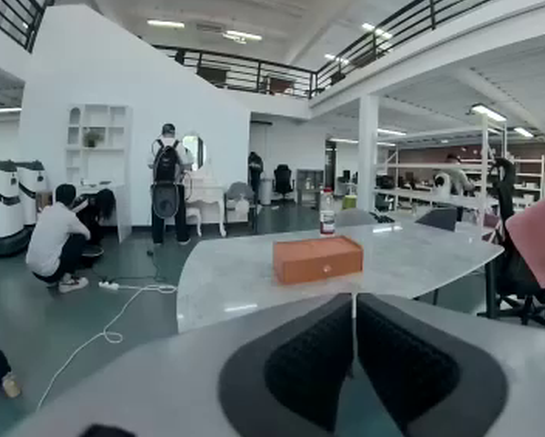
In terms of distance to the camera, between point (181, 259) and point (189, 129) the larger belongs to point (189, 129).
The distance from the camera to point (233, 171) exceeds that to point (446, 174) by 153 centimeters.
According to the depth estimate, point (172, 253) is 295 centimeters from the camera.
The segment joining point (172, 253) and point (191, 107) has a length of 217 centimeters.
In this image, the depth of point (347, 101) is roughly 381 centimeters.
